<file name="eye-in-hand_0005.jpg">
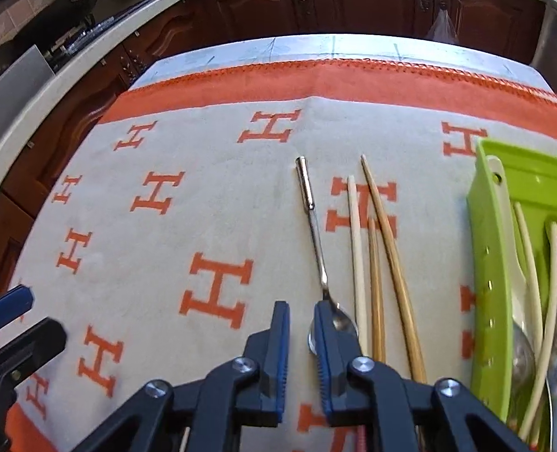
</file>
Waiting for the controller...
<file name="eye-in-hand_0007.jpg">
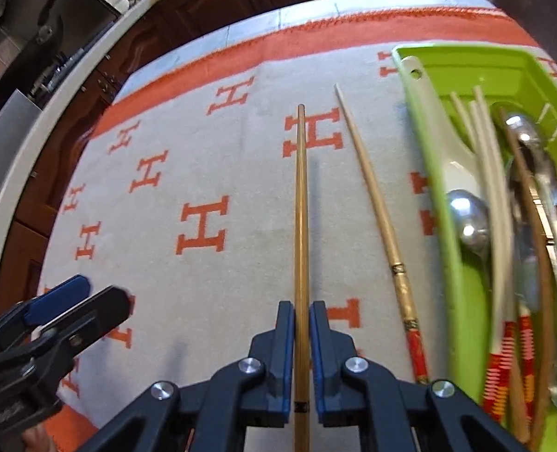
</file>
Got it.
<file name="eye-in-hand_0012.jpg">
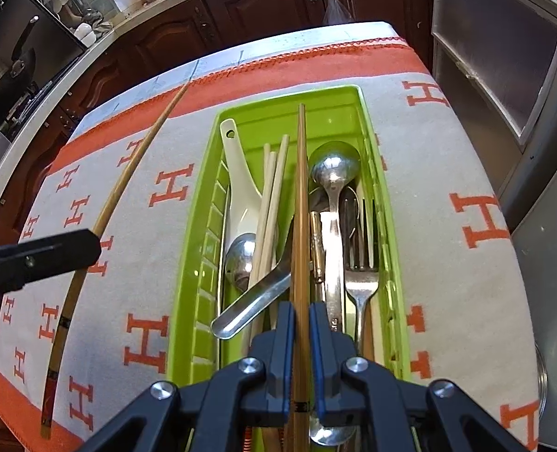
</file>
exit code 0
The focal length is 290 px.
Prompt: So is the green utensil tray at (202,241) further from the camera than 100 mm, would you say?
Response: yep

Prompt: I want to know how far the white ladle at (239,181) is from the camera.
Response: I'd say 207 mm.

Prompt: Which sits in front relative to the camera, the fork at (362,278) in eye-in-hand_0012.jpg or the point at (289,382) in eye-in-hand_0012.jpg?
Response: That would be the point at (289,382) in eye-in-hand_0012.jpg.

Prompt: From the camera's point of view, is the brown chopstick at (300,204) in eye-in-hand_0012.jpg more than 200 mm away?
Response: nope

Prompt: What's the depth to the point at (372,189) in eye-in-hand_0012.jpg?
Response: Maybe 169 mm.

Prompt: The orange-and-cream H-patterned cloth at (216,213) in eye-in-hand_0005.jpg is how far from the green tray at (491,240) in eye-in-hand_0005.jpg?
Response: approx 179 mm

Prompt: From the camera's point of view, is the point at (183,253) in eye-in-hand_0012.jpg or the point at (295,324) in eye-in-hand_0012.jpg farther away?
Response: The point at (183,253) in eye-in-hand_0012.jpg is more distant.

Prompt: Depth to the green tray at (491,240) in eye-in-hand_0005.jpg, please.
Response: Depth: 117 mm.

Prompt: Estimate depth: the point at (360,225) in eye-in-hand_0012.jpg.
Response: Roughly 173 mm from the viewpoint.

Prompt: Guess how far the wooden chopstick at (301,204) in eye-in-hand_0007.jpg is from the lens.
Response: About 146 mm from the camera.

